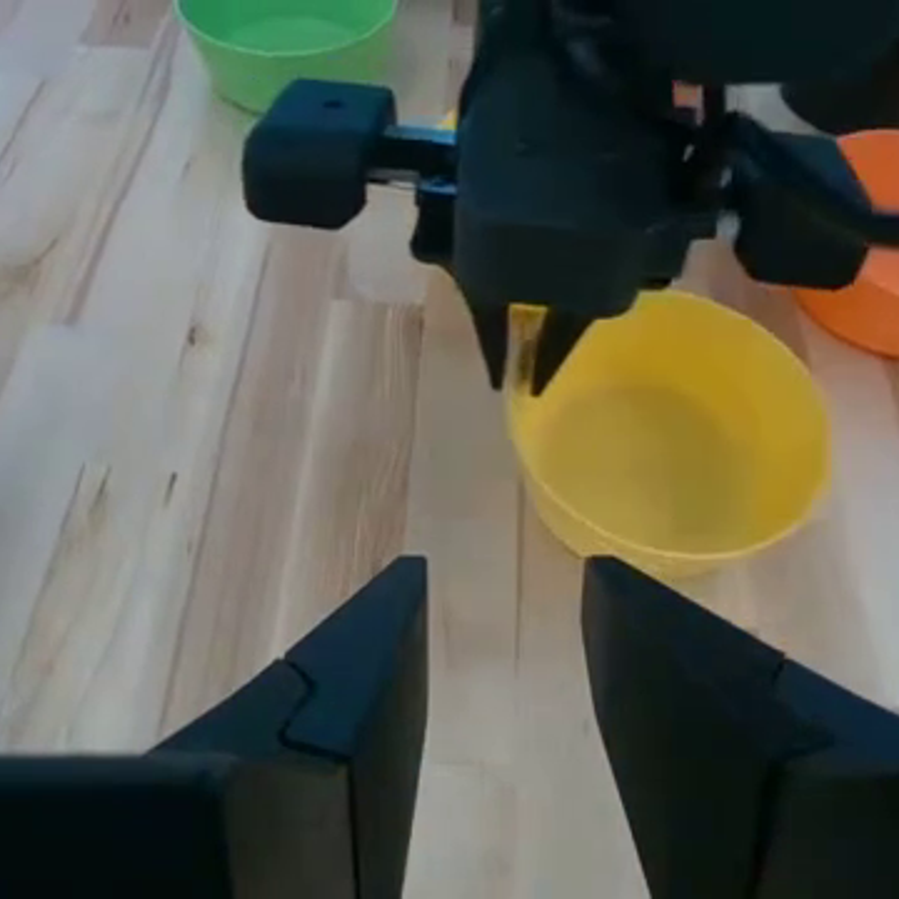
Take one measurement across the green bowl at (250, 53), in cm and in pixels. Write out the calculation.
True span ≈ 9.8 cm
Edge pixels: (203, 56), (388, 56)
Span in the image = 388 - 203 = 185 px
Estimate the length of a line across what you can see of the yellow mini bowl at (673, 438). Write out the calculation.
True span ≈ 11.7 cm
Edge pixels: (546, 521), (797, 362)
Span in the image = sqrt((797 - 546)^2 + (521 - 362)^2) = 297 px
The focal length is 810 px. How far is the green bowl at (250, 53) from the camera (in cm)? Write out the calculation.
Distance = focal length * true span / span in the image = 810 * 9.8 / 185 = 42.9 cm
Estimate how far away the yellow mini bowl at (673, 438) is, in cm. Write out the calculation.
Distance = focal length * true span / span in the image = 810 * 11.7 / 297 = 31.9 cm
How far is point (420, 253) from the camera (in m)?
0.26
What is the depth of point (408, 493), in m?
0.33
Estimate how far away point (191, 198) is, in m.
0.41
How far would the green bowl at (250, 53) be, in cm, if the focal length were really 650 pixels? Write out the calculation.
Distance = focal length * true span / span in the image = 650 * 9.8 / 185 = 34.4 cm
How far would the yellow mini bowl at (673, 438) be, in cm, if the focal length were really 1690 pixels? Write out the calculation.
Distance = focal length * true span / span in the image = 1690 * 11.7 / 297 = 66.6 cm
